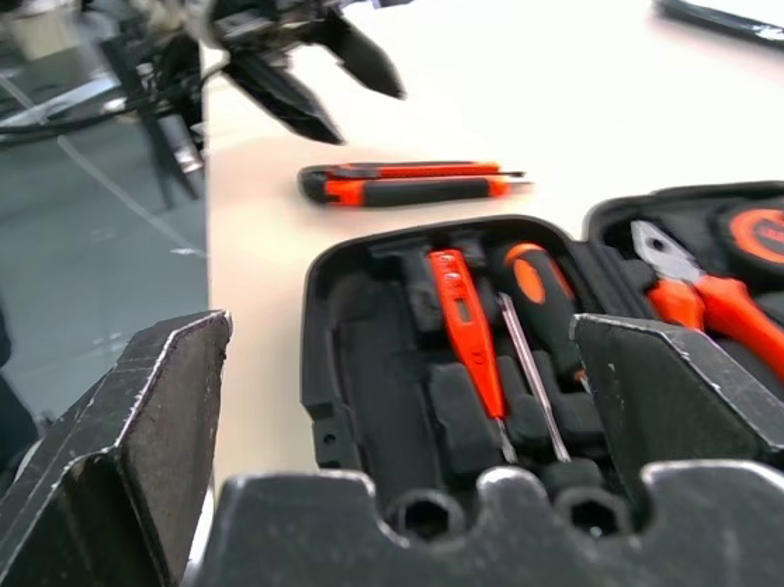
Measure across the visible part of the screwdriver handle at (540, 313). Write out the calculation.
Real size ≈ 2.7 cm
Opposite edges: (523, 322), (573, 297)
Size in pixels = √((573 - 523)² + (322 - 297)²) = 56 px
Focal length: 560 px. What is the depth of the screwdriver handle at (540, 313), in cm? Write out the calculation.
Depth = focal length · real size / size in pixels = 560 · 2.7 / 56 = 27.0 cm
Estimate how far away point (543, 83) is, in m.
0.472
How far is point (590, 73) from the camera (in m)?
0.477
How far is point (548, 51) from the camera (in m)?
0.517
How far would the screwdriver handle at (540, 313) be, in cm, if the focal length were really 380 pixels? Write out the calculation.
Depth = focal length · real size / size in pixels = 380 · 2.7 / 56 = 18.3 cm
